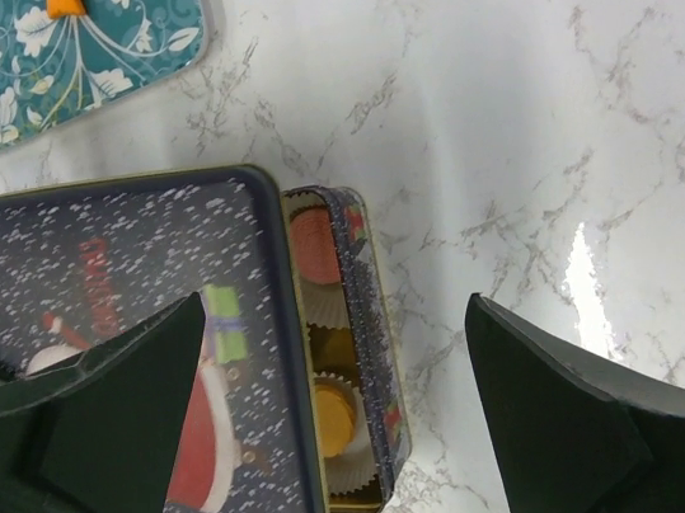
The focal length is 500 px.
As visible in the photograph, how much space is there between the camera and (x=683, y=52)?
0.747 ft

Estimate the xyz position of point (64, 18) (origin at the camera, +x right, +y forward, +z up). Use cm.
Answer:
(-19.9, 34.4, 17.0)

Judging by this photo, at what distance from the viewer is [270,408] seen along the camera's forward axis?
0.641ft

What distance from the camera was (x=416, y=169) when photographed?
277 mm

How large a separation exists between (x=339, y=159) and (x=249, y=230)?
122 mm

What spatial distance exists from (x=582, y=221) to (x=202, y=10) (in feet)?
0.834

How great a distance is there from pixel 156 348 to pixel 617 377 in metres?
0.093

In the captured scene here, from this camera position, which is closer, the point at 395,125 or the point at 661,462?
the point at 661,462

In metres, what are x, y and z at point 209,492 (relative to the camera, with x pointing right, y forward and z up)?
(-0.056, 0.210, -0.099)

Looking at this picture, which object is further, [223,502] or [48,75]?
[48,75]

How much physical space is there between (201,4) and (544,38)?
0.203m

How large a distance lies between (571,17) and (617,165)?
0.077 m

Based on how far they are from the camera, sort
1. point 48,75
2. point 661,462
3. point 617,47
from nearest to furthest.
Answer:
point 661,462 → point 617,47 → point 48,75

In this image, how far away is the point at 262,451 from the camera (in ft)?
0.656

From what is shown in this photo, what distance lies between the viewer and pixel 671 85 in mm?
231

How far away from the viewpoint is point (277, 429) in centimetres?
19.7

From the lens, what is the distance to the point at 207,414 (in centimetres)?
20.2

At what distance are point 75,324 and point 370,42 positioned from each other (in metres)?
0.209

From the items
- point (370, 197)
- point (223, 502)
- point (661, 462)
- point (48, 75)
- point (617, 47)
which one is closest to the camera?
point (661, 462)

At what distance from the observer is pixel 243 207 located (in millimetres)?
184

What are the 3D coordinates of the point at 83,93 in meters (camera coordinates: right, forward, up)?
(-0.185, 0.347, 0.117)

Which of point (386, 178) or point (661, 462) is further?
point (386, 178)

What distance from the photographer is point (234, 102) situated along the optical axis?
1.021ft
